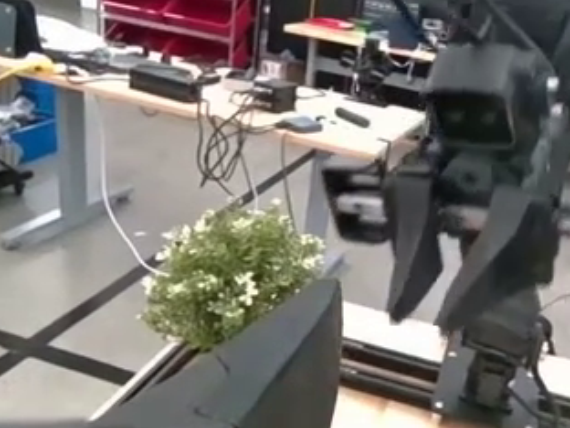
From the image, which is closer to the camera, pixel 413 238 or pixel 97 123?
pixel 413 238

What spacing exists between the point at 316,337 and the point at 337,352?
17mm

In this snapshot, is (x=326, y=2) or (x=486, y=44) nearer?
(x=486, y=44)

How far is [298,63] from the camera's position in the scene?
489.6 cm

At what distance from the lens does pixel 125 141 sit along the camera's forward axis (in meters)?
4.09

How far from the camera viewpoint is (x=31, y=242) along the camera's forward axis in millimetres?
2836

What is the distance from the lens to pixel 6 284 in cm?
252.2

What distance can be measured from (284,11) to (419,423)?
475.5cm

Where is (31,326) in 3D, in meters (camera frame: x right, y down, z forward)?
(-0.860, 0.391, 2.285)

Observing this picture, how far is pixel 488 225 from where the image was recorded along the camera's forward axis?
278 millimetres

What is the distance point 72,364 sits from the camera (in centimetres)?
209.1

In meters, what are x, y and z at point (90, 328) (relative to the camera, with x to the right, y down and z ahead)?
(-0.670, 0.405, 2.287)

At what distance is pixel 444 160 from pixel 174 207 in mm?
3042

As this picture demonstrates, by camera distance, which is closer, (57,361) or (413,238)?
(413,238)

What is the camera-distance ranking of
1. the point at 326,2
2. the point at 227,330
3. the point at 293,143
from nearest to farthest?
the point at 227,330, the point at 293,143, the point at 326,2

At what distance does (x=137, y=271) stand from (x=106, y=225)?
45.8cm

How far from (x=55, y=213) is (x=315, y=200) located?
4.081 ft

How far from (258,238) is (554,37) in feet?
1.34

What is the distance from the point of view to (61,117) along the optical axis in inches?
112.16

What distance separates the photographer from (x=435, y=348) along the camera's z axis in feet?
2.60

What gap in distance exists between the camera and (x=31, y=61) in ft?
7.92

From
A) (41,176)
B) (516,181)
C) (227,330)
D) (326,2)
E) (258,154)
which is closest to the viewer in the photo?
(516,181)

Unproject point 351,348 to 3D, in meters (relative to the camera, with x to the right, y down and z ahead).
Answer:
(0.089, 0.177, 0.780)
